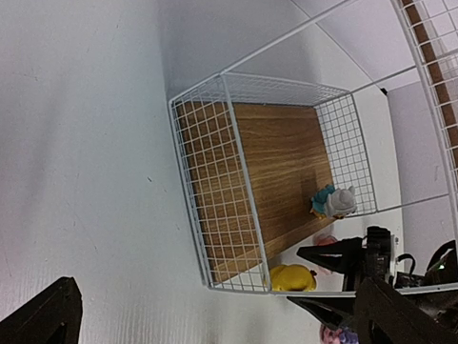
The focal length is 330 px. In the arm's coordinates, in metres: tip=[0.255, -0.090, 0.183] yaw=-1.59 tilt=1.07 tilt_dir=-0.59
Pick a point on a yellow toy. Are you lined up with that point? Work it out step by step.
Yellow toy: at (288, 277)
Spot straight below the gripper: (53, 266)
Gap right in the image ~ 0.253 m
Gap up in the image ~ -0.009 m
Image right, in the arm's axes = (cos(yaw), sin(yaw)) = (cos(-1.59), sin(-1.59)) = (-0.019, -1.000)
Image up, in the arm's axes = (-sin(yaw), cos(yaw)) = (1.000, -0.019)
Move = gap right * image right + gap up * image up = 0.253 * (-0.019, -1.000) + (-0.009) * (1.000, -0.019) = (-0.014, -0.253) m
Goal = tip + move = (0.255, -0.090) + (-0.014, -0.253) = (0.241, -0.343) m
Length of the move = sqrt((-0.014)**2 + (-0.253)**2) = 0.253 m
Lined up (within 0.02 m)? 0.253 >= 0.02, so no
